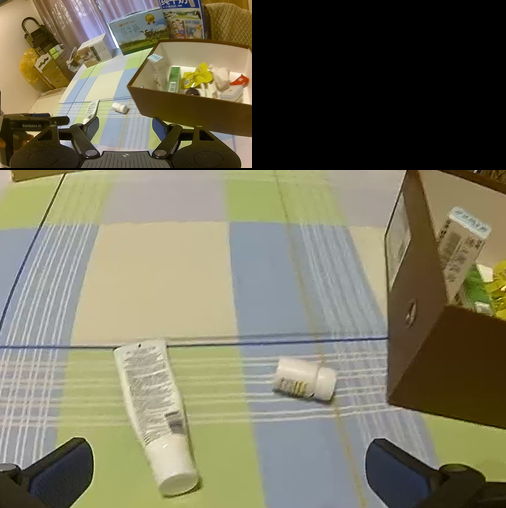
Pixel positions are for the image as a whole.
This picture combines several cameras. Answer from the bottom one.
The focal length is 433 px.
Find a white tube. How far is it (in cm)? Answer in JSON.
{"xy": [156, 412], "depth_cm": 30.6}
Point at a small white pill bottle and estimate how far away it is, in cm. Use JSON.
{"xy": [304, 378], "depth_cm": 32.9}
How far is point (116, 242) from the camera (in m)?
0.445
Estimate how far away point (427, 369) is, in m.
0.302
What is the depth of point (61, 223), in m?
0.459
